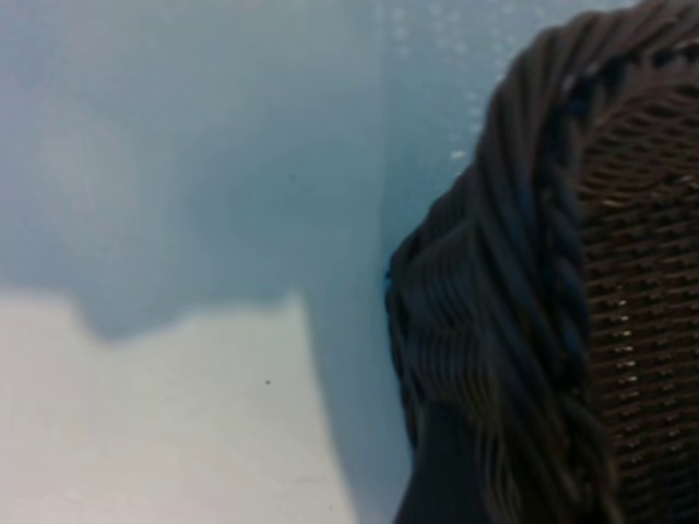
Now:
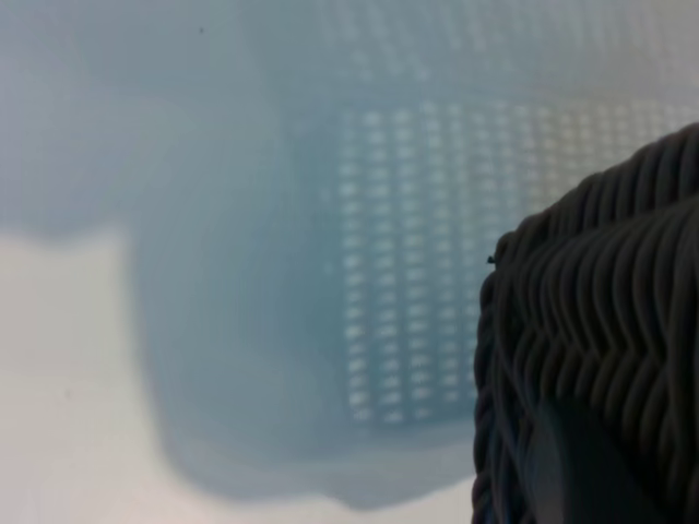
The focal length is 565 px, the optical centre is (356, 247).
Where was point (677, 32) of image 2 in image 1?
out of view
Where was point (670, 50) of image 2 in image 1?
out of view
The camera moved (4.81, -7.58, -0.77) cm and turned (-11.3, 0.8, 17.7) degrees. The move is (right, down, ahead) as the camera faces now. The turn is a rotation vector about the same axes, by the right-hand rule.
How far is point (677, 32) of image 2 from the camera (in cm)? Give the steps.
Match in image 1: out of view, so can't triangulate
Depth by eye: about 21.6 cm
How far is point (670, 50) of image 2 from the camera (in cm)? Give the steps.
Match in image 1: out of view, so can't triangulate
Depth by eye: about 21.4 cm
